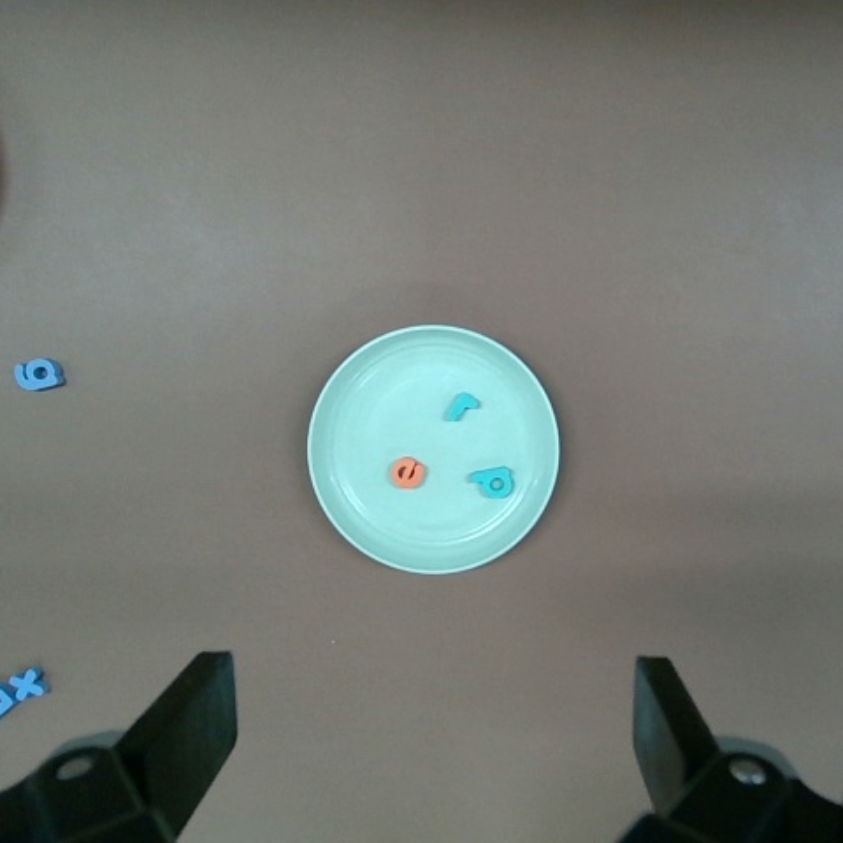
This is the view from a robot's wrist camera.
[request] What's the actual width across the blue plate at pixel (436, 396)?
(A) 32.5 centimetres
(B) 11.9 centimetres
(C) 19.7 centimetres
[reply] C
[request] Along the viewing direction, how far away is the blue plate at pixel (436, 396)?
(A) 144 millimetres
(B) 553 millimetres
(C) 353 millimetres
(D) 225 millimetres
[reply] B
